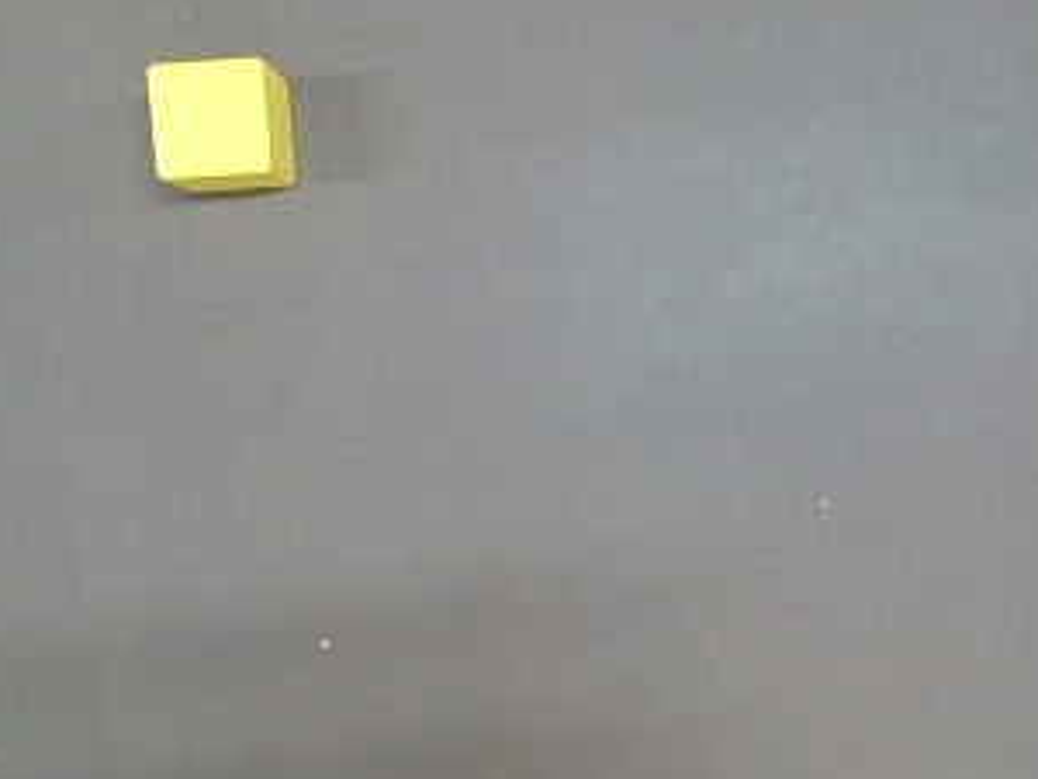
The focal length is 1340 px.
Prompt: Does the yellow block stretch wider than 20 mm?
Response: yes

